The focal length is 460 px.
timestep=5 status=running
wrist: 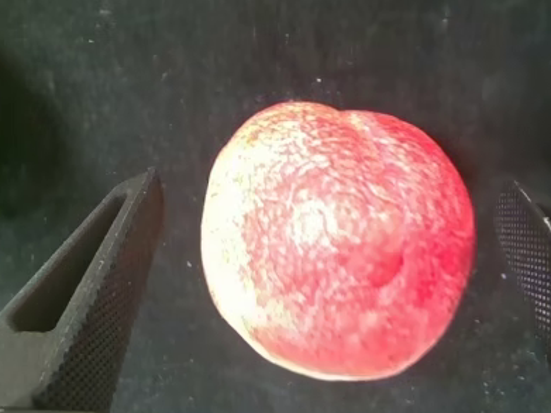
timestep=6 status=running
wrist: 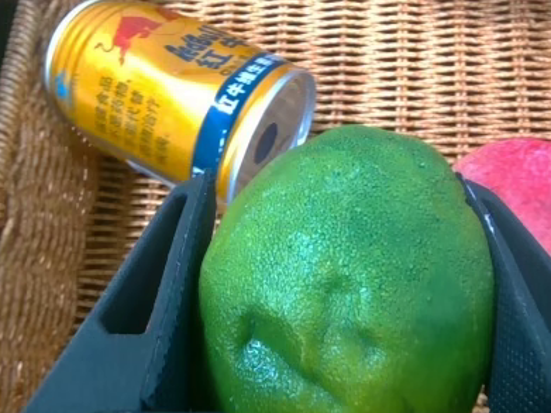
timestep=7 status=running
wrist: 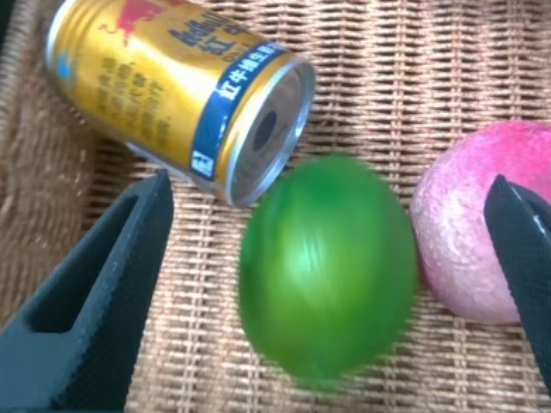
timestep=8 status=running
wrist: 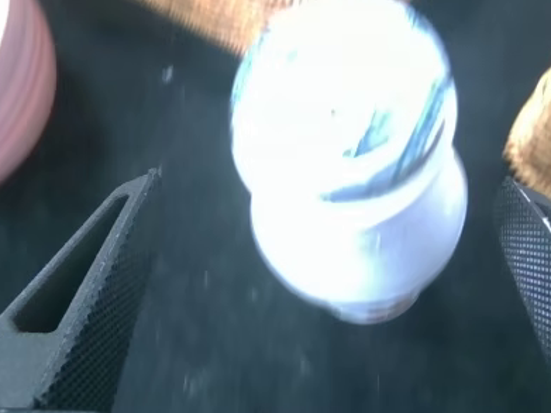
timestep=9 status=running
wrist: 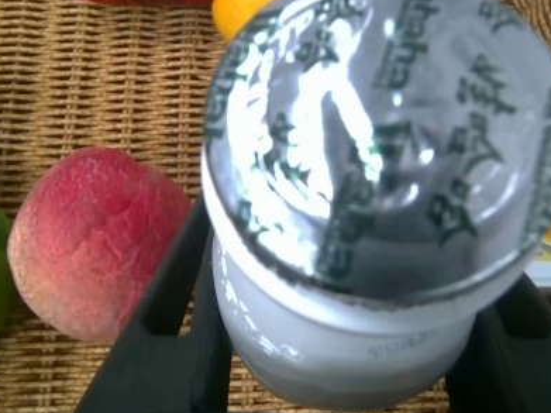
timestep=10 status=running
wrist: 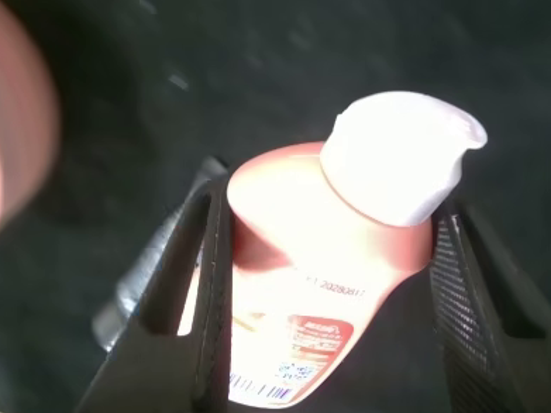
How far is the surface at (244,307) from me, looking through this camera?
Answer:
approx. 130 millimeters
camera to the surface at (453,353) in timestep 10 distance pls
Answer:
approx. 104 millimeters
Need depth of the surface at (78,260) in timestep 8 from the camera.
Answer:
approx. 96 millimeters
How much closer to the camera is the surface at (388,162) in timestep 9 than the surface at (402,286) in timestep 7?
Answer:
86 millimeters
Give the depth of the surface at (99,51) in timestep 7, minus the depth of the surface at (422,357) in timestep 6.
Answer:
93 millimeters
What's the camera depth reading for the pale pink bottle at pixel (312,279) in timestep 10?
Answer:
approx. 117 millimeters
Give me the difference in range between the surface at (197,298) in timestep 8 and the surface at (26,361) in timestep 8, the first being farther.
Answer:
approx. 132 millimeters
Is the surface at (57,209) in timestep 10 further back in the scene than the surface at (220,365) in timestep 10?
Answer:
yes
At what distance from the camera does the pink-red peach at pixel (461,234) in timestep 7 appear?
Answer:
approx. 142 millimeters
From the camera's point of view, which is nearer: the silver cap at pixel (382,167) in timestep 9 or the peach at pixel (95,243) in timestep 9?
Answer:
the silver cap
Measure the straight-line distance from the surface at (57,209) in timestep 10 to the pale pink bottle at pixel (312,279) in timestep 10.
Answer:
approx. 248 millimeters
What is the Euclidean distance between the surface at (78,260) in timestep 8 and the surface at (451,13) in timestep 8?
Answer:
approx. 202 millimeters
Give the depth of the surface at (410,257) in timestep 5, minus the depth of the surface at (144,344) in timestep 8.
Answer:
-125 millimeters
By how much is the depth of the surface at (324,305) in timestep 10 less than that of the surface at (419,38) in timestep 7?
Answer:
107 millimeters
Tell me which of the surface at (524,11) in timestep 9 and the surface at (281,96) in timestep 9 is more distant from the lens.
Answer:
the surface at (524,11) in timestep 9
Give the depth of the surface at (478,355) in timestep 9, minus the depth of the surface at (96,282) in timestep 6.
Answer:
-125 millimeters
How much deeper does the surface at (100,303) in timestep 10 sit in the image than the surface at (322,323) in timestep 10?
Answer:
approx. 214 millimeters
